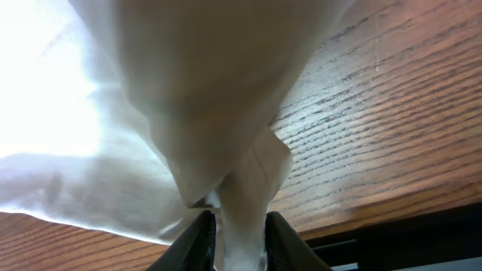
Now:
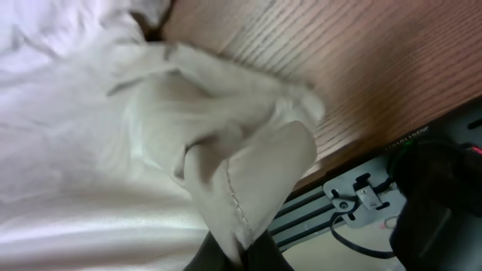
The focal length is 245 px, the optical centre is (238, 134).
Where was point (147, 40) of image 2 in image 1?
out of view
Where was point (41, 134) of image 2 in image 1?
out of view
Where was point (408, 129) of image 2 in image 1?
moved
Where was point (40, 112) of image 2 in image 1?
out of view
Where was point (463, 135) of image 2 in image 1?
moved
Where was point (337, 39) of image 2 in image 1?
out of view
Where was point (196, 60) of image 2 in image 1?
out of view
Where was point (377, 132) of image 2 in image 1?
moved
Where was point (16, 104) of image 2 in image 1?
out of view
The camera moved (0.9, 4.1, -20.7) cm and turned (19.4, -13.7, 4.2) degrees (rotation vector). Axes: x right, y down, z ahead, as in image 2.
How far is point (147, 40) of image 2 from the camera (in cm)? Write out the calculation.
Same point in image 1: out of view, so can't triangulate
Depth by eye ~ 32.2 cm
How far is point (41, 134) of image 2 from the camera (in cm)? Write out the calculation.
Same point in image 1: out of view, so can't triangulate
Depth by eye ~ 36.2 cm
